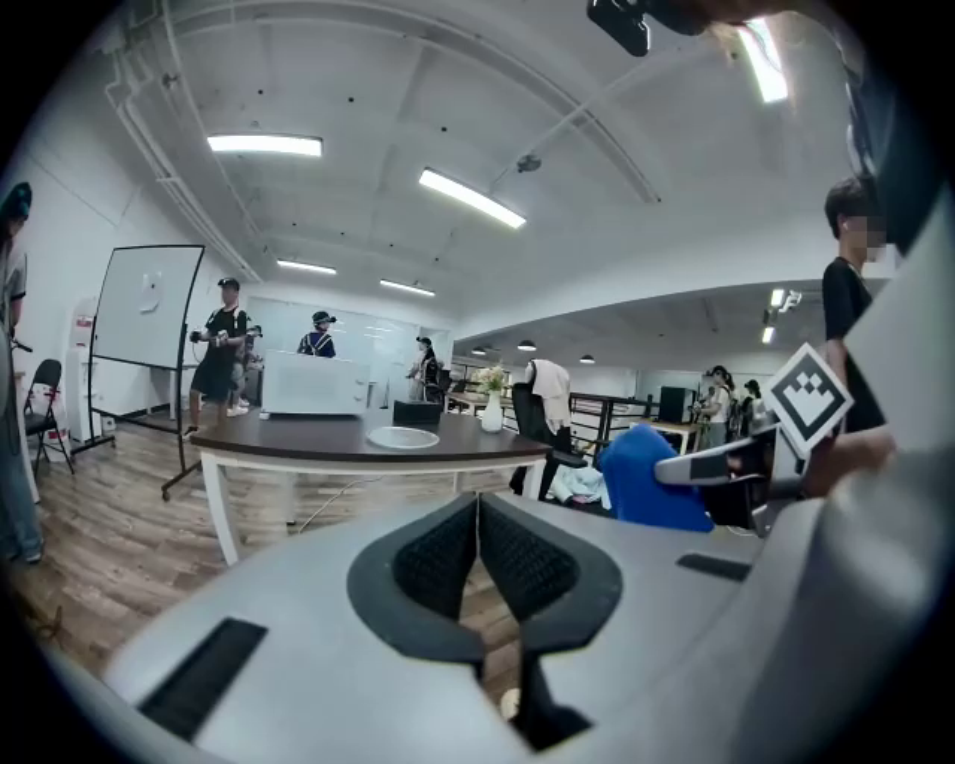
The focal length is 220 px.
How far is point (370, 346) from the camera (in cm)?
528.1
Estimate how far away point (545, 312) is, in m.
3.72
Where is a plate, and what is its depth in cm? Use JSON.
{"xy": [400, 437], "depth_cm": 76.1}
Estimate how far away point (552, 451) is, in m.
0.90
